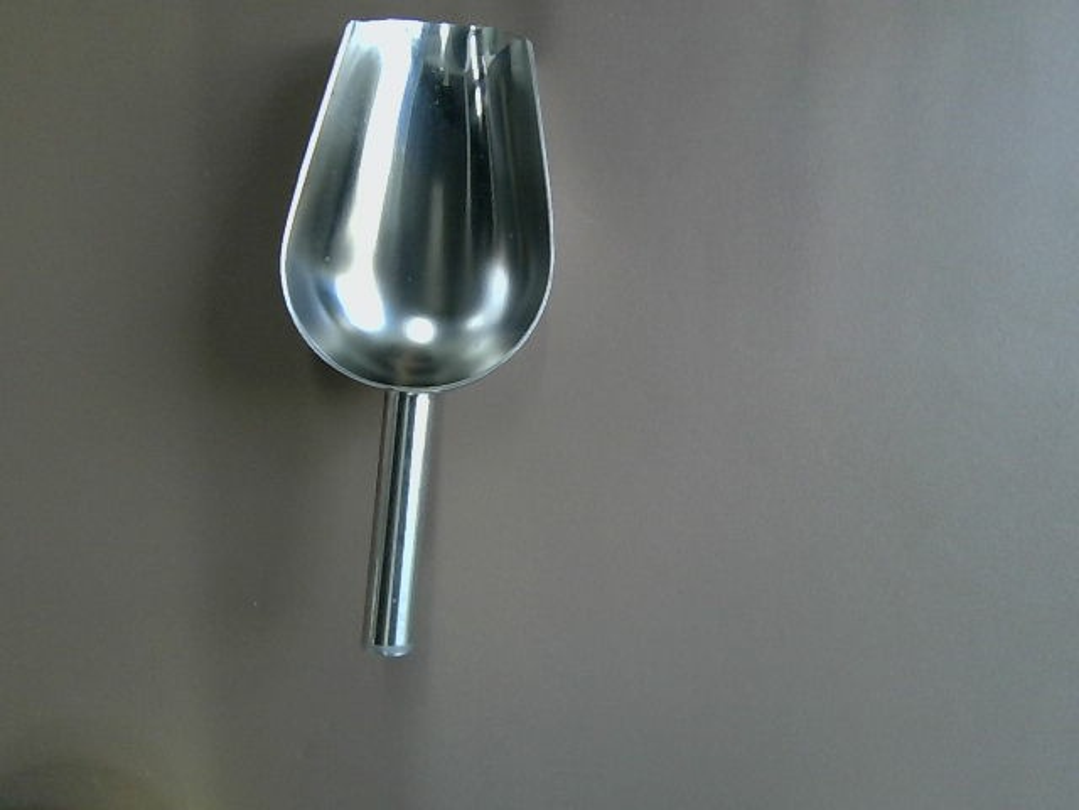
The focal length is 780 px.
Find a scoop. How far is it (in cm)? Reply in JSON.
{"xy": [418, 237], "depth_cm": 29.5}
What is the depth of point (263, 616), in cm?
33.2
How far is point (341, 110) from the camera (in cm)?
28.3
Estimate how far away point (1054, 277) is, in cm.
32.1
